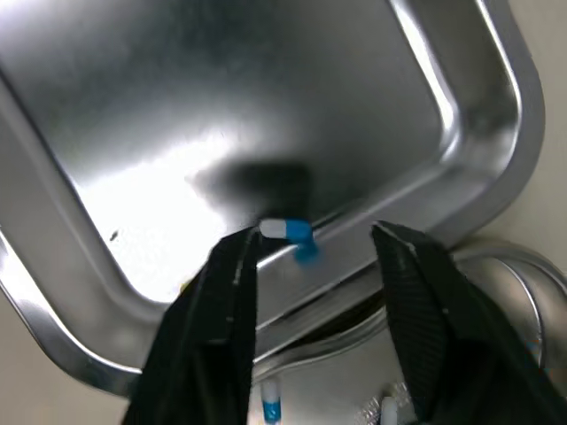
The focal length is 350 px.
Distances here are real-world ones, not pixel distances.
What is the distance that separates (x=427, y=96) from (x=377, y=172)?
40 mm

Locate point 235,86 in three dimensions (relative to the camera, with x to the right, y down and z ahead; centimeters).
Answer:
(-1.9, -5.0, 13.8)

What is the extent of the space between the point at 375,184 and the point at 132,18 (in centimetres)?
11.7

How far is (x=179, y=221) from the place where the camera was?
138mm

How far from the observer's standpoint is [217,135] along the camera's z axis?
13.8 centimetres

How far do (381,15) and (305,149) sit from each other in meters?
0.066

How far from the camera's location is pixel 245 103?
0.139 metres

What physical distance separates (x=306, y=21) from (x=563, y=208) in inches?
5.67

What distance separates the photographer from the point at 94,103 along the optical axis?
0.427 feet

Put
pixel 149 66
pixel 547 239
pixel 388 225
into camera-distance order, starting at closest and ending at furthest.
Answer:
pixel 388 225, pixel 149 66, pixel 547 239

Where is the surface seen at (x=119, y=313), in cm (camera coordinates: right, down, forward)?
(-6.2, 3.9, 13.0)

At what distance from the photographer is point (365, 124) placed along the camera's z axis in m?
0.147

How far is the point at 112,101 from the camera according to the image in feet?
0.430

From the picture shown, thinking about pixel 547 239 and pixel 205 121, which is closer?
pixel 205 121

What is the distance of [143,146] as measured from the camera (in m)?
0.134

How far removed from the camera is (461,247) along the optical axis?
0.140 m

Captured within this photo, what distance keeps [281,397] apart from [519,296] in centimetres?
11.1

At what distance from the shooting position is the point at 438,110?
0.494 ft

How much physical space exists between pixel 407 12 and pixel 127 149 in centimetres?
12.9

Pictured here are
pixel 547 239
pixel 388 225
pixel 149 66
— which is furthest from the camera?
pixel 547 239

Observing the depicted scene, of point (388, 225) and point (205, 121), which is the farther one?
point (205, 121)

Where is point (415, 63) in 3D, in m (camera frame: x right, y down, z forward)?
(0.057, -0.065, 0.149)
